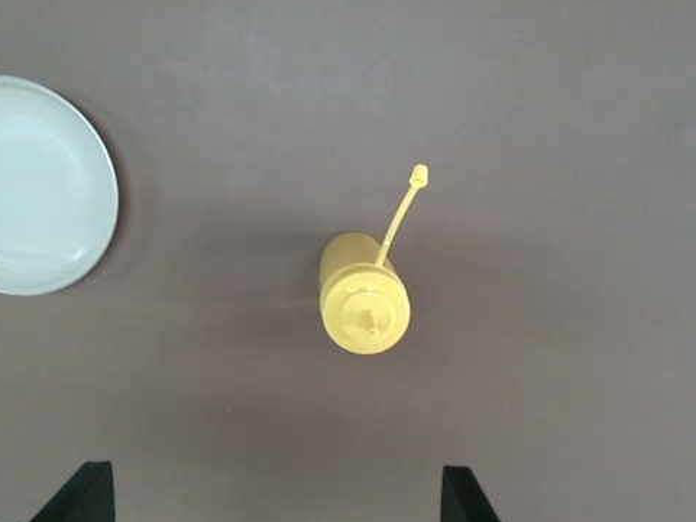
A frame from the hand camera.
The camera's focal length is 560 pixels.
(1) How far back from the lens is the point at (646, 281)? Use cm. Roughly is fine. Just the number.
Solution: 57
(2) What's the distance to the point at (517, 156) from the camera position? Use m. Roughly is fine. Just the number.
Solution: 0.54
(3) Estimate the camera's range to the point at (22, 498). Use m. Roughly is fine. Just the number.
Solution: 0.59
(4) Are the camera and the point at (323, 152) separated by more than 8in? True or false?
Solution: true
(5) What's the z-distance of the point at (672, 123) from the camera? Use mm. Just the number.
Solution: 539
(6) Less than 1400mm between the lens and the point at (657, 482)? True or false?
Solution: true
